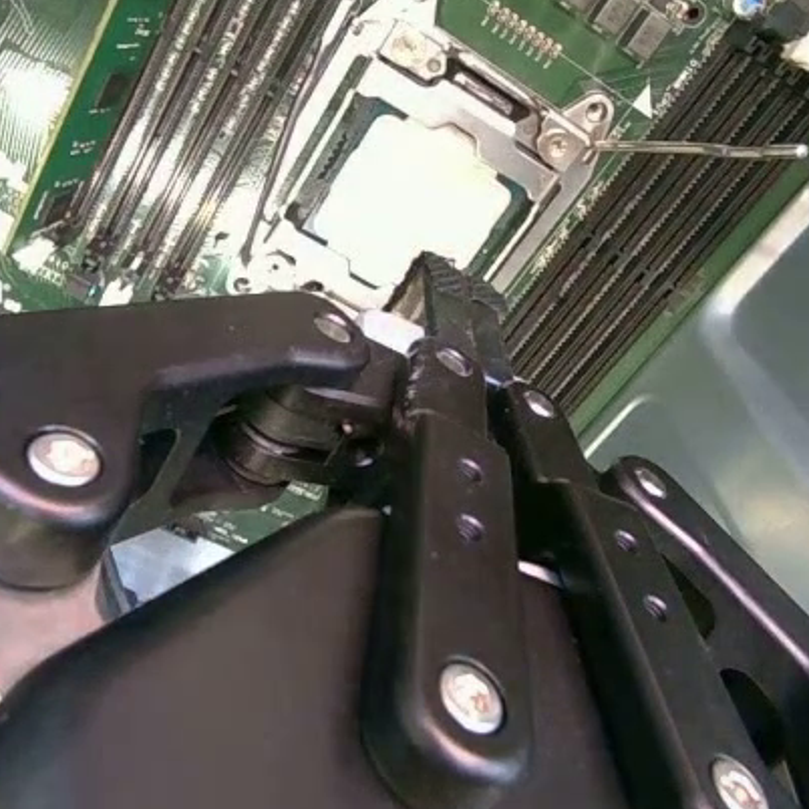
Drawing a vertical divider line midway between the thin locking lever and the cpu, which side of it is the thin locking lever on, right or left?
right
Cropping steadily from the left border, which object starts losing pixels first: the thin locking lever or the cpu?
the cpu
